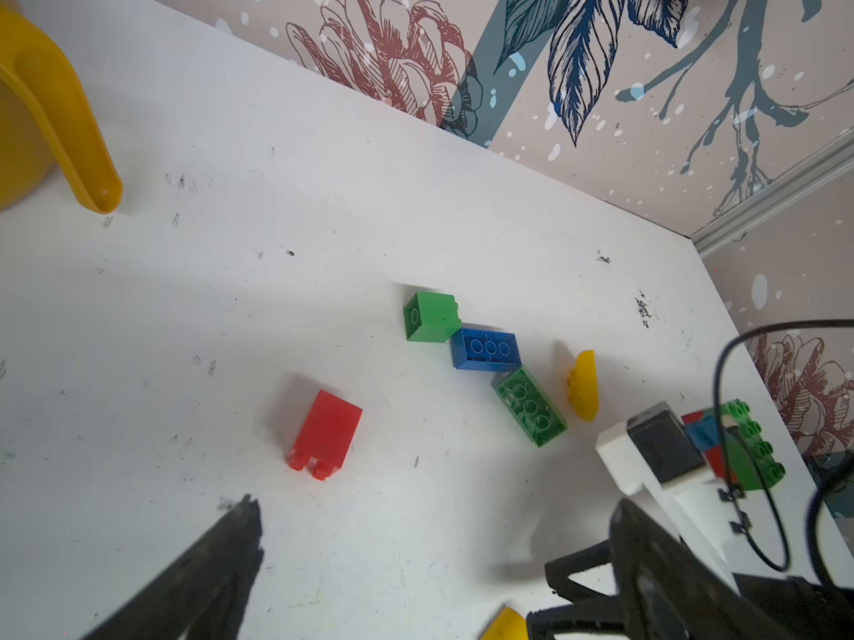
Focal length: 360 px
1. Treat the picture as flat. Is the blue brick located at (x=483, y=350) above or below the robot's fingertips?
above
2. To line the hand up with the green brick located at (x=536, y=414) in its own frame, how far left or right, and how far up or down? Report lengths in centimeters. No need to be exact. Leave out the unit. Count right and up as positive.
9, -14
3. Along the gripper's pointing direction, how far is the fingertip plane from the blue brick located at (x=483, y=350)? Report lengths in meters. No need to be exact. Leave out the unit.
0.22
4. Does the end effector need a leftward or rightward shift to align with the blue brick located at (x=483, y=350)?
right
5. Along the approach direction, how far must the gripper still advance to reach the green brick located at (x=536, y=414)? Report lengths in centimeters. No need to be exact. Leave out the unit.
19
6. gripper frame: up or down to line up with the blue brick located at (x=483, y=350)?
down
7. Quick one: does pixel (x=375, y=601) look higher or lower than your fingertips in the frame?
lower
